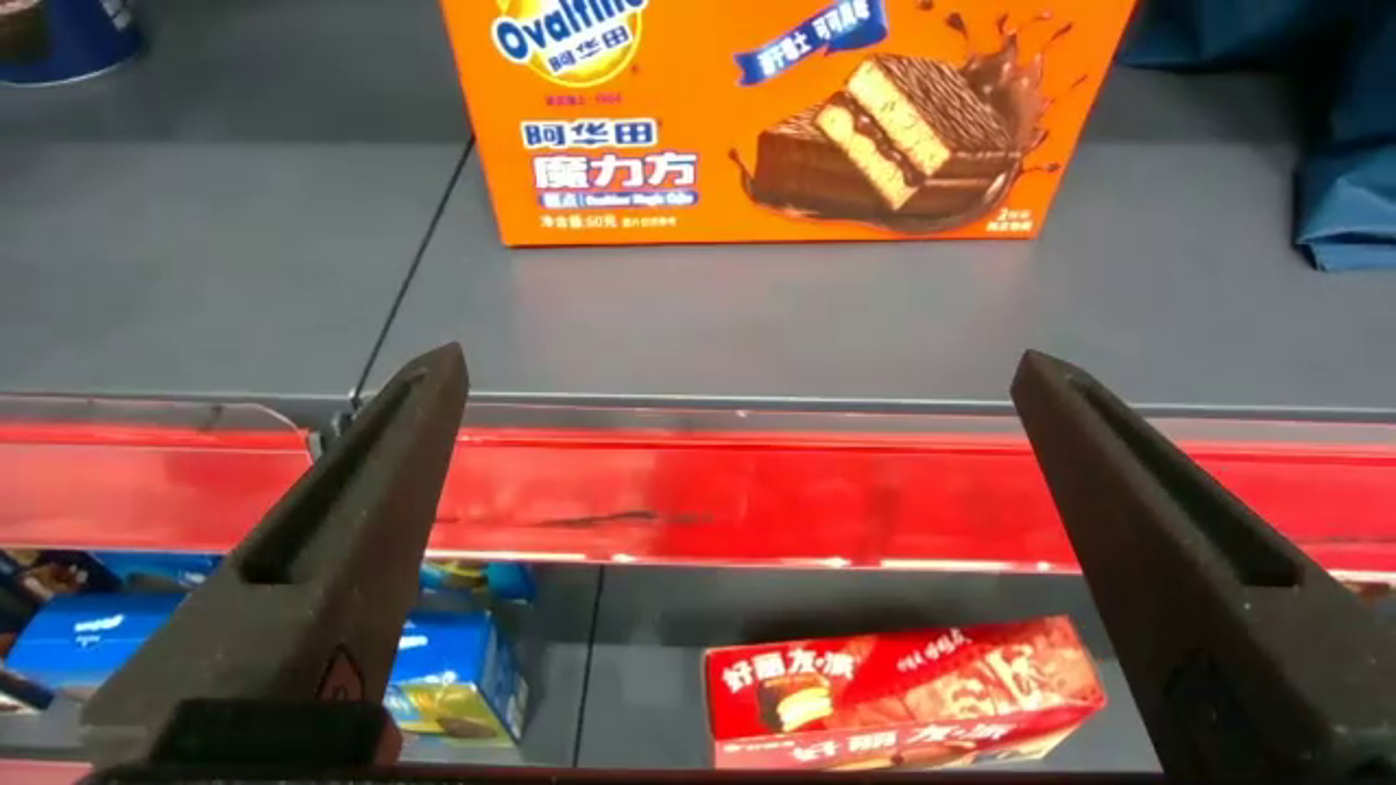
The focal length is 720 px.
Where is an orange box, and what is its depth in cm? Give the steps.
Position in the image: (786, 110)
Edge pixels: (472, 124), (1082, 124)
Apparent size = 1082 - 472 = 610 px
Actual size: about 18.8 cm
Distance from the camera = focal length * actual size / apparent size = 720 * 18.8 / 610 = 22.2 cm
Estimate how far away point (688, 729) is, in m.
0.54
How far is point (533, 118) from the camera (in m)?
0.22
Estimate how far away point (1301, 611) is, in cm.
7.3
